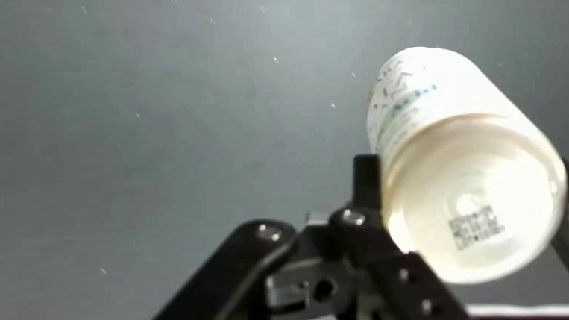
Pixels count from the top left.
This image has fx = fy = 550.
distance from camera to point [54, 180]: 0.49 m.
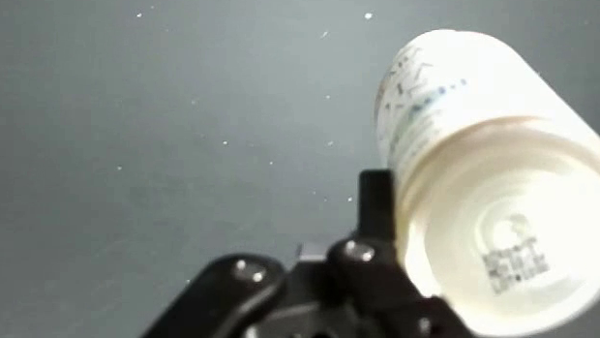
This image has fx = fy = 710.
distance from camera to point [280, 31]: 0.38 m.
